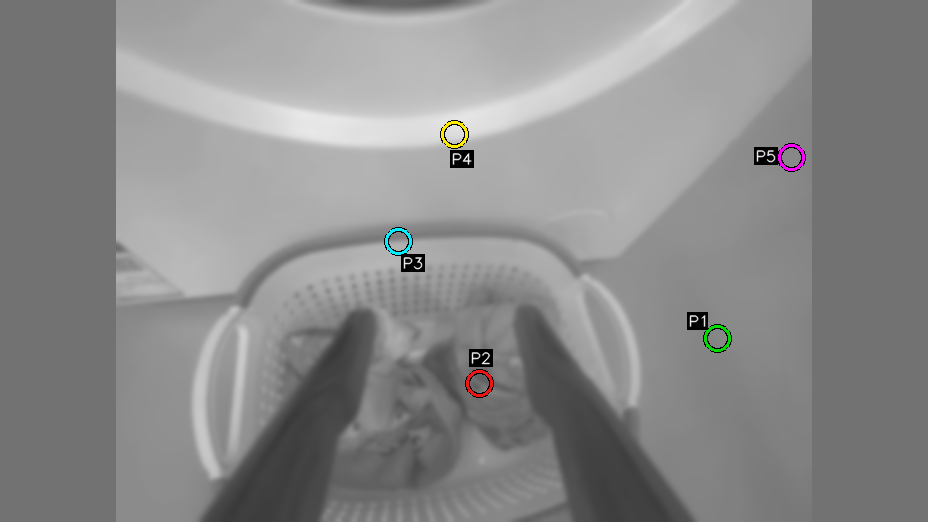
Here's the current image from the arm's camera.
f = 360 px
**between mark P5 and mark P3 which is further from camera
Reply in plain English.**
Mark P5, by depth.

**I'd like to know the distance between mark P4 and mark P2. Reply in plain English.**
Estimated: 20.3 centimetres.

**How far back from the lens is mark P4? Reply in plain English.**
23.8 centimetres or so.

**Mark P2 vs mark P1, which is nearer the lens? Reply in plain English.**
Mark P2 is nearer.

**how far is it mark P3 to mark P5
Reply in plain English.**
Approximately 79.5 centimetres.

